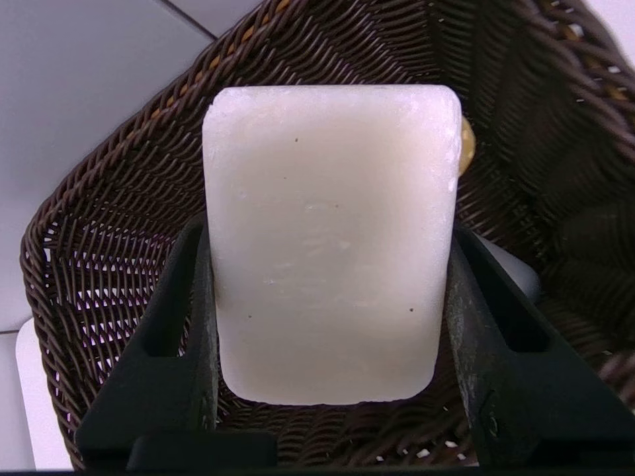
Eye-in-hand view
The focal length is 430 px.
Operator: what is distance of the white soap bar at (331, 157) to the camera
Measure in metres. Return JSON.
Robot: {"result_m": 0.103}
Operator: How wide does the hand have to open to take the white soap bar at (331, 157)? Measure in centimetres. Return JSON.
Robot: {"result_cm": 6.2}
